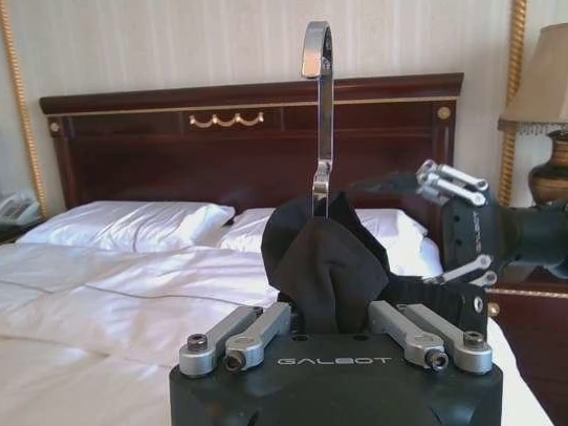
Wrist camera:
Pixel (246, 44) has a depth from the camera of 5.8 feet.
The actual distance between pixel (246, 44) and pixel (79, 22) is close to 2.8 feet.
From pixel (0, 79) to pixel (248, 136) it is 4.7 feet.
The depth at pixel (41, 32) is 6.7 feet.
